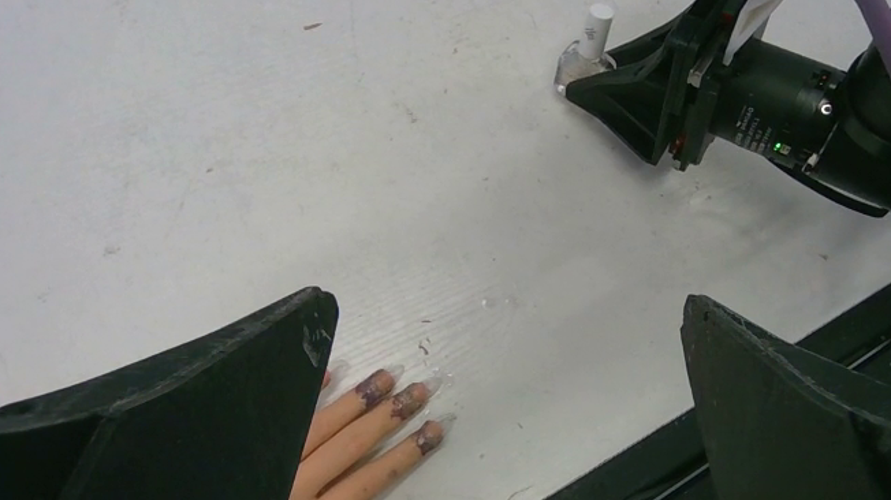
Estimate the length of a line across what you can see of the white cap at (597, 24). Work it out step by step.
Actual span: about 3.4 cm
Endpoints: (588, 59), (603, 4)
Span in pixels = sqrt((603 - 588)^2 + (59 - 4)^2) = 57 px
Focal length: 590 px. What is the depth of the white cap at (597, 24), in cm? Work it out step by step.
Depth = focal length * actual span / span in pixels = 590 * 3.4 / 57 = 35.2 cm
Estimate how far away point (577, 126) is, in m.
0.416
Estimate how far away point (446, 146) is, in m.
0.396
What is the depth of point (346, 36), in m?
0.413
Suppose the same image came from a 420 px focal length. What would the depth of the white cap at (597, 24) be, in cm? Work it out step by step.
Depth = focal length * actual span / span in pixels = 420 * 3.4 / 57 = 25.1 cm
